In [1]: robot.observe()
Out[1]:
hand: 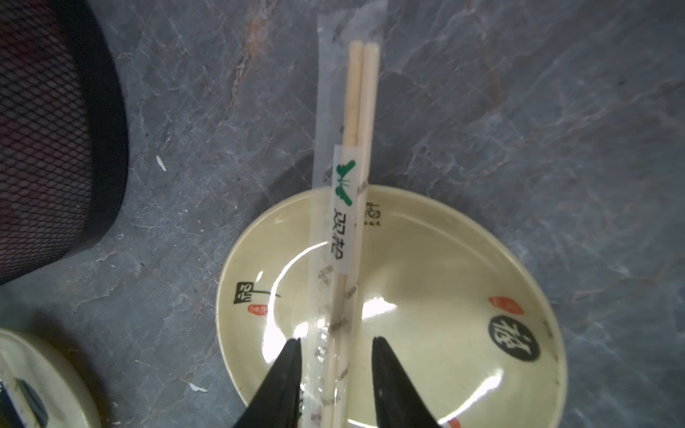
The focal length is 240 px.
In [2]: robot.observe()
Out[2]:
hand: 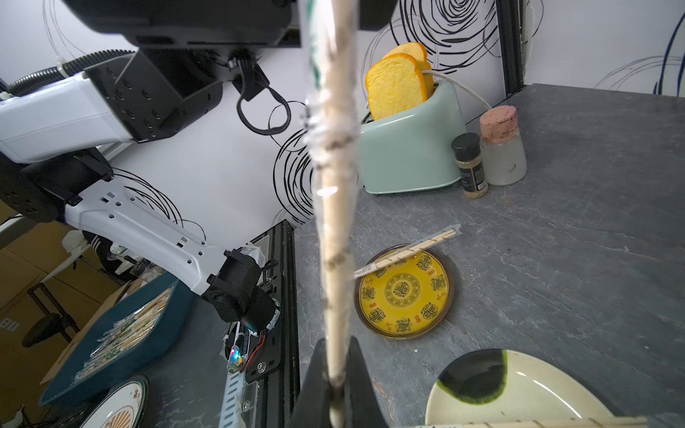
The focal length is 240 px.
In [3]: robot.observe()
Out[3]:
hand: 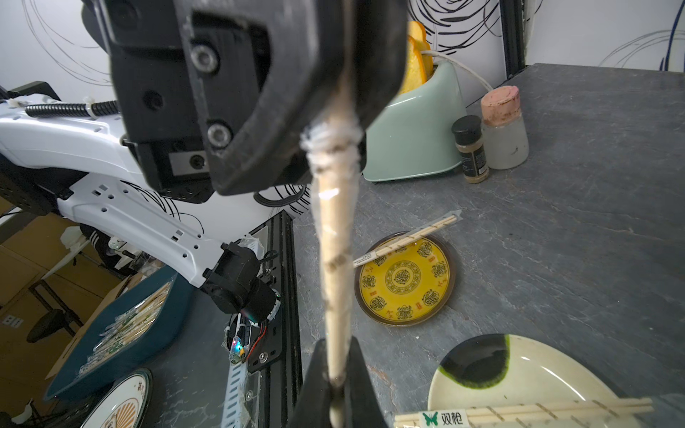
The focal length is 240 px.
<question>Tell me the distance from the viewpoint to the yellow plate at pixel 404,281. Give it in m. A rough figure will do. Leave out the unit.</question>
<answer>0.36</answer>
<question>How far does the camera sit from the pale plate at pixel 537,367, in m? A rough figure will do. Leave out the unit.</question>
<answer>0.22</answer>
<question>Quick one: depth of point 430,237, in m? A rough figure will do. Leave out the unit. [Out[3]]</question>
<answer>0.39</answer>
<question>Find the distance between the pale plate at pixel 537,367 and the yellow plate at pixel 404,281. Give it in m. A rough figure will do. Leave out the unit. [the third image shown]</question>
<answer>0.16</answer>
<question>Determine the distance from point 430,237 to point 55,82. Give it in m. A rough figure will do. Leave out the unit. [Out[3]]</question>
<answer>0.77</answer>
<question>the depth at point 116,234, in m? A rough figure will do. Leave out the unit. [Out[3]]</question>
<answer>0.32</answer>
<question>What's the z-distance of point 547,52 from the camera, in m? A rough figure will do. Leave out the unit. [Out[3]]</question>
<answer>0.56</answer>
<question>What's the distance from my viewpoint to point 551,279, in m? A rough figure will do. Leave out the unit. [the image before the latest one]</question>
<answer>0.29</answer>
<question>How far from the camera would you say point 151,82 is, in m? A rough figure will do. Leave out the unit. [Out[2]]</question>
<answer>0.17</answer>
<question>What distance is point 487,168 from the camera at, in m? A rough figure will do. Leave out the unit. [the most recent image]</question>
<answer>0.41</answer>
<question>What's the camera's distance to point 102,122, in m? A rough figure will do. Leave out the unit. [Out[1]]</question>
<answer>0.13</answer>
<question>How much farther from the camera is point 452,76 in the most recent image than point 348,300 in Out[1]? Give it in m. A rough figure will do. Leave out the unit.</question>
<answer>0.30</answer>
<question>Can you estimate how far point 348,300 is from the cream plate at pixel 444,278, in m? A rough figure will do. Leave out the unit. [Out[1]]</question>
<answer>0.04</answer>
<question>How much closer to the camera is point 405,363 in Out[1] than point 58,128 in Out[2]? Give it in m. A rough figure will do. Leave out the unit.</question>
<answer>0.11</answer>
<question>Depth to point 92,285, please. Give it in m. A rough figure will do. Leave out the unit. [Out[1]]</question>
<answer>0.18</answer>
